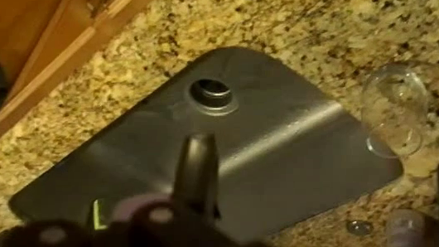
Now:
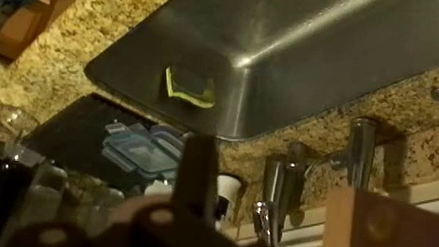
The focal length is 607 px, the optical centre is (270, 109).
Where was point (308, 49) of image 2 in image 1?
[234, 182]
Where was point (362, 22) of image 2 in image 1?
[283, 157]
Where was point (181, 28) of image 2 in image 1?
[112, 160]
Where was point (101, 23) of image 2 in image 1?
[26, 158]
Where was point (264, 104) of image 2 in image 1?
hidden
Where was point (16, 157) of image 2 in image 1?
out of view
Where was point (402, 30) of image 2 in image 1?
[319, 165]
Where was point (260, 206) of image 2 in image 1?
out of view
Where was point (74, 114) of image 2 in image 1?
out of view
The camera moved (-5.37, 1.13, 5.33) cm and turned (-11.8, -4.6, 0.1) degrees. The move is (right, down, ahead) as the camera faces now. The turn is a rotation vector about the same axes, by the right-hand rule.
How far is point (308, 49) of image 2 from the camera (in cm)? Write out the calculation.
Match in image 1: (234, 182)
Lens distortion: small
Without the rotation = (234, 182) rotated by (11.8, 4.6, -0.1) degrees = (283, 56)
Disparity in x = 283 - 308 = -25 px
Pixels from centre = 283 - 270 = 13 px
Depth = (focal length · move right - pixels from centre · move ahead) / disparity = (607 · (-5.37) - 13 · 5.33) / (-25) = (-3259.59 - 69.29) / (-25) = -3328.88 / (-25) = 133.2 cm
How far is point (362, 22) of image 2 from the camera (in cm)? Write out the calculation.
Match in image 1: (283, 157)
Lens distortion: small
Without the rotation = (283, 157) rotated by (11.8, 4.6, -0.1) degrees = (332, 31)
Disparity in x = 332 - 362 = -30 px
Pixels from centre = 332 - 270 = 62 px
Depth = (focal length · move right - pixels from centre · move ahead) / disparity = (607 · (-5.37) - 62 · 5.33) / (-30) = (-3259.59 - 330.46) / (-30) = -3590.05 / (-30) = 119.7 cm
